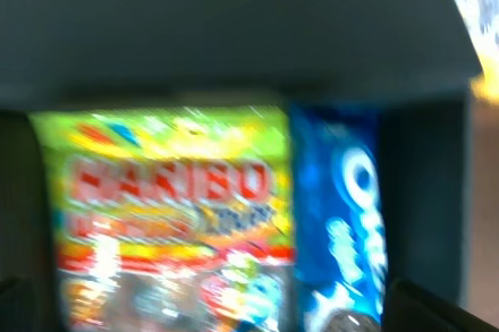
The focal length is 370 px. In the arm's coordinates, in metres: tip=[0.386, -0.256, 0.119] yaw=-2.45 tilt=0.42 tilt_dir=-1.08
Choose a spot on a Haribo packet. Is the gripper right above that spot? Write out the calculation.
Haribo packet: at (166, 224)
Going straight down, the gripper lands at: (187, 222)
Error right in the image ~ -0.011 m
Error up in the image ~ -0.001 m
Image right, in the arm's axes = (cos(yaw), sin(yaw)) = (cos(-2.45), sin(-2.45)) = (-0.770, -0.638)
Image up, in the arm's axes = (-sin(yaw), cos(yaw)) = (0.638, -0.770)
Move = error right * image right + error up * image up = -0.011 * (-0.770, -0.638) + (-0.001) * (0.638, -0.770) = (0.008, 0.008) m
Goal = tip + move = (0.386, -0.256) + (0.008, 0.008) = (0.394, -0.248) m
Length of the move = sqrt(0.008**2 + 0.008**2) = 0.011 m
Lined up (within 0.02 m)? 0.011 < 0.02, so yes
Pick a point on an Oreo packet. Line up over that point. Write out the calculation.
Oreo packet: at (340, 236)
Going straight down, the gripper lands at: (187, 222)
Error right in the image ~ 0.075 m
Error up in the image ~ -0.004 m
Image right, in the arm's axes = (cos(yaw), sin(yaw)) = (cos(-2.45), sin(-2.45)) = (-0.770, -0.638)
Image up, in the arm's axes = (-sin(yaw), cos(yaw)) = (0.638, -0.770)
Move = error right * image right + error up * image up = 0.075 * (-0.770, -0.638) + (-0.004) * (0.638, -0.770) = (-0.060, -0.045) m
Goal = tip + move = (0.386, -0.256) + (-0.060, -0.045) = (0.326, -0.301) m
Length of the move = sqrt((-0.060)**2 + (-0.045)**2) = 0.075 m
Lined up before the move (within 0.02 m)? 0.075 >= 0.02, so no
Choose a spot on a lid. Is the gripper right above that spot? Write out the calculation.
Lid: at (227, 20)
Going straight down, the gripper lands at: (187, 222)
Error right in the image ~ 0.012 m
Error up in the image ~ 0.089 m
Image right, in the arm's axes = (cos(yaw), sin(yaw)) = (cos(-2.45), sin(-2.45)) = (-0.770, -0.638)
Image up, in the arm's axes = (-sin(yaw), cos(yaw)) = (0.638, -0.770)
Move = error right * image right + error up * image up = 0.012 * (-0.770, -0.638) + 0.089 * (0.638, -0.770) = (0.048, -0.076) m
Goal = tip + move = (0.386, -0.256) + (0.048, -0.076) = (0.434, -0.332) m
Length of the move = sqrt(0.048**2 + (-0.076)**2) = 0.090 m
Lined up (within 0.02 m)? 0.090 >= 0.02, so no
